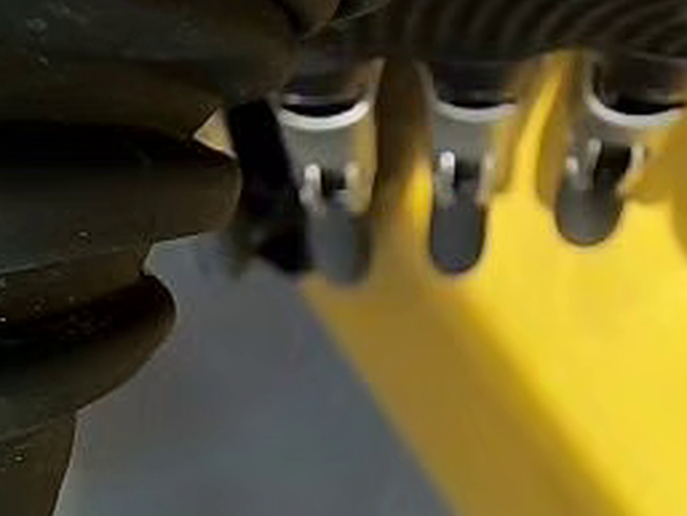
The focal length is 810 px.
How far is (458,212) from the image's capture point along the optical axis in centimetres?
17.7

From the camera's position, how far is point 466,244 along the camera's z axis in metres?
0.182

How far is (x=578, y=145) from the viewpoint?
0.496 feet

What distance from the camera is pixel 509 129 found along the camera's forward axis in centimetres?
16.6

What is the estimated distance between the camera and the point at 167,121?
6.4cm
